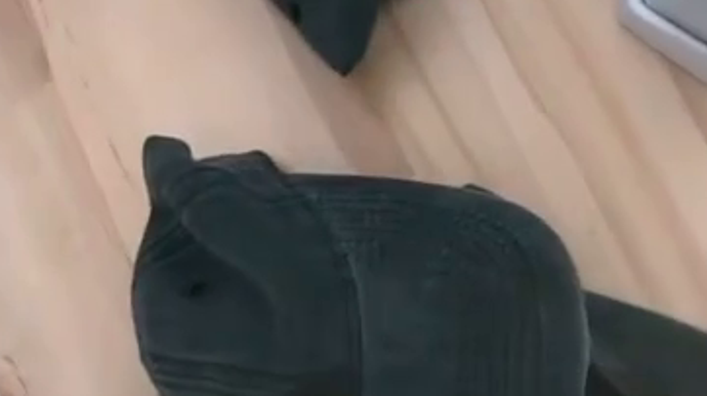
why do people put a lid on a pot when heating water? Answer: It keeps the heat in so the water boils faster.
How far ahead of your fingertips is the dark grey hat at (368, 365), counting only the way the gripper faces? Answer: About 97 mm.
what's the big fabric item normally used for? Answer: wearing on the head
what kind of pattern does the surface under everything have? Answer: It has streaky wood grain in lighter and darker bands.
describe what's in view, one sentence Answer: A dark cap is lying on a light wooden surface, with the corner of a pale grey object at the top right.
